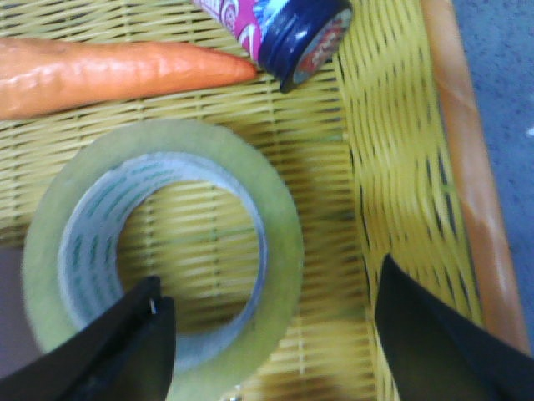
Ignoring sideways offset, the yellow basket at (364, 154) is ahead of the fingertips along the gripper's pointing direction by 0.098 meters.
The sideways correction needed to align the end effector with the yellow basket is 0.045 meters to the right.
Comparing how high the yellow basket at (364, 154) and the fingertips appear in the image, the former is higher.
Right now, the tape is 0.093 meters from the gripper tips.
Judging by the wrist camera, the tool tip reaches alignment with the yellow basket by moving up.
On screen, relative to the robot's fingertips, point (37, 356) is lower.
